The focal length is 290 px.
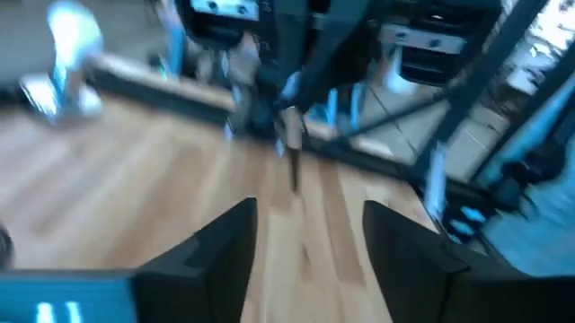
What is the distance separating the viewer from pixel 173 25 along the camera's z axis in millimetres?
1470

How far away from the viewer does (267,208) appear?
0.425 metres

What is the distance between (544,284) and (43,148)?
49.2cm

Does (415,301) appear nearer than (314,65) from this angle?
Yes

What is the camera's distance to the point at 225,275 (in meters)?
0.066

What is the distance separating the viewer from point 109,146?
0.423 m

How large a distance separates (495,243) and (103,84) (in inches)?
105.00

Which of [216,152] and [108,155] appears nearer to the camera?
[108,155]

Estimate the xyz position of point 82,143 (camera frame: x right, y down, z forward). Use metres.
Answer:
(-0.294, -0.031, 0.409)

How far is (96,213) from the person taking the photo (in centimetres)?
32.4

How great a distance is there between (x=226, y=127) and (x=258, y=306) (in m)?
0.364

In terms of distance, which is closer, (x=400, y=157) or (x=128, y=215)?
(x=128, y=215)

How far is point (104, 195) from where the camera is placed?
348 mm

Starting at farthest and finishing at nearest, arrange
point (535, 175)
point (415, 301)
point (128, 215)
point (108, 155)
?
point (535, 175)
point (108, 155)
point (128, 215)
point (415, 301)

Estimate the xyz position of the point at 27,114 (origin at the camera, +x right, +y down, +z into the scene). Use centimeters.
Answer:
(-38.3, -7.3, 42.0)

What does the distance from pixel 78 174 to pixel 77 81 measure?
0.171 meters

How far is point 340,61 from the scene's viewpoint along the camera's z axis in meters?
0.170

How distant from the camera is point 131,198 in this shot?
35.7cm

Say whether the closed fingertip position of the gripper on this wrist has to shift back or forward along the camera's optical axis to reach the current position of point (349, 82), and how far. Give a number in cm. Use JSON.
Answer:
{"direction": "forward", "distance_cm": 7.6}

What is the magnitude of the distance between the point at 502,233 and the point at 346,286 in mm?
2413

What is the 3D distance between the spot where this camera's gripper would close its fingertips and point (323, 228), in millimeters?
333

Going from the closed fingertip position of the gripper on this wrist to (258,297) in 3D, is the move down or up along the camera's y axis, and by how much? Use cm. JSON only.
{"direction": "down", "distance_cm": 12.0}

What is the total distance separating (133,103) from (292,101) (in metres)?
0.512

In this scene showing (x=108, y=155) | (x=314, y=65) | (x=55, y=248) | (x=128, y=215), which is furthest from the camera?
(x=108, y=155)

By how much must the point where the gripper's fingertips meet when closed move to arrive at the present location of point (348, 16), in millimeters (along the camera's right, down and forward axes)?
(21, -98, 44)

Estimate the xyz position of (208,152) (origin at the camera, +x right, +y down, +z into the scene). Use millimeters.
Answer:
(-137, -20, 495)

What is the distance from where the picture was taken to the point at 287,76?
0.468 ft
